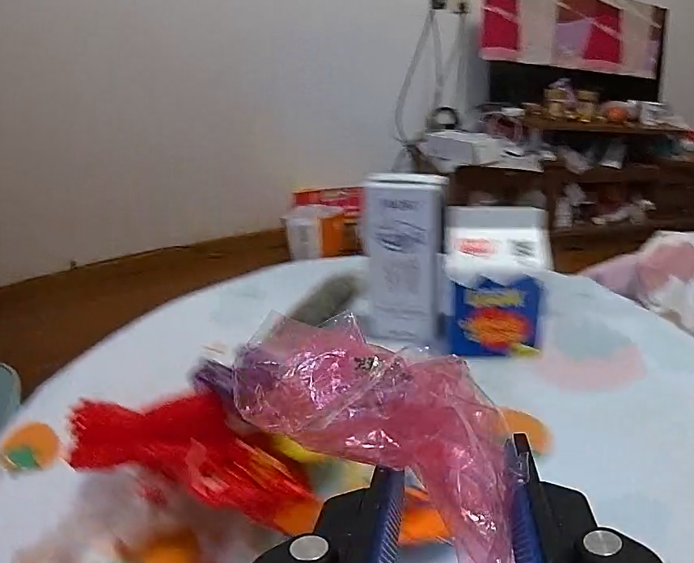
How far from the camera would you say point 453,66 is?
6.632 feet

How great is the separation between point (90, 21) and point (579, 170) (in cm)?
213.7

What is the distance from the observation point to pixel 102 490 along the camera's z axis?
28.4 cm

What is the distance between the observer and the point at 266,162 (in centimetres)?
209.9

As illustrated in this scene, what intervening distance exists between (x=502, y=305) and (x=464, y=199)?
1.51 m

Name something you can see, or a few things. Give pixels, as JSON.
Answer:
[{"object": "red net bag", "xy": [170, 444]}]

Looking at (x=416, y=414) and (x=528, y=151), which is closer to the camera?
(x=416, y=414)

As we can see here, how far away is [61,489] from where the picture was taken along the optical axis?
0.923 feet

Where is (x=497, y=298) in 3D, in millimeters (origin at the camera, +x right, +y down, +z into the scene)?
(111, 12, 358)

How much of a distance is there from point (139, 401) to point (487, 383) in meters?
0.27

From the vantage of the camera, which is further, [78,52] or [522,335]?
[78,52]

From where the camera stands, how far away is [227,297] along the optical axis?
1.638 feet

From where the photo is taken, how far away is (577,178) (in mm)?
1835

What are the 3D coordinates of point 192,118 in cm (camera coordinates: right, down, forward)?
(-67.0, -68.4, 195.8)

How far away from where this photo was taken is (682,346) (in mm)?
341

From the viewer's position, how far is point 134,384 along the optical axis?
1.256 feet

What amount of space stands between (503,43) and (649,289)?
4.780 ft

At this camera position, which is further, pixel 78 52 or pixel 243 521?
pixel 78 52
